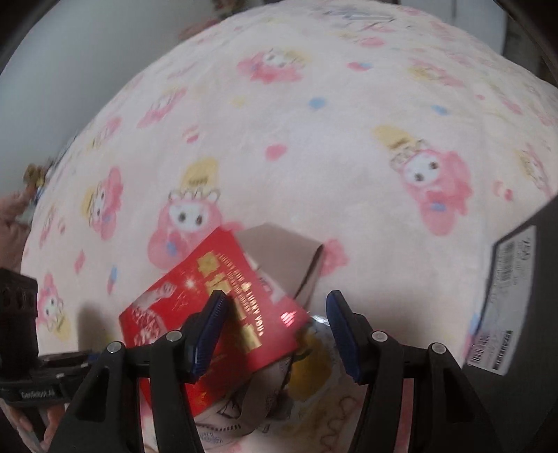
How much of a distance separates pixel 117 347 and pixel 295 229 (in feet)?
0.397

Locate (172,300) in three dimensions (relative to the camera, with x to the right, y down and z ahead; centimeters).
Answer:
(-7.2, 4.3, 13.5)

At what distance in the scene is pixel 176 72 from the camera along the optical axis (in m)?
0.306

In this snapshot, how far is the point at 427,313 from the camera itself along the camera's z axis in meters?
0.105

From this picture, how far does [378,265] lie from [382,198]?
0.155 feet

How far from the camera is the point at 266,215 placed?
147 mm

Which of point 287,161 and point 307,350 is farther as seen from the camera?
point 287,161

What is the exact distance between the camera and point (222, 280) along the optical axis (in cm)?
13.0

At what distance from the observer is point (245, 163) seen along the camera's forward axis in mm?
166

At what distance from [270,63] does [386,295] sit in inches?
10.81

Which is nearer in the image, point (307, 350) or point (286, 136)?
point (307, 350)

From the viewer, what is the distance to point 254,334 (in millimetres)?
113

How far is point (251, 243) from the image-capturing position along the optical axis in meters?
0.136

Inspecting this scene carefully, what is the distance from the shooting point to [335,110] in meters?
0.169

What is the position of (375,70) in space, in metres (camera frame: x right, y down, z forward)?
(0.123, -0.209, 0.185)

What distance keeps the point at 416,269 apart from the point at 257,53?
0.307 meters

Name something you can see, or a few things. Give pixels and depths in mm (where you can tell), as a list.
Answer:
- printed pouch (314, 376): 109 mm
- black container (523, 314)

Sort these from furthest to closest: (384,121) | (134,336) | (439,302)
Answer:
1. (384,121)
2. (134,336)
3. (439,302)
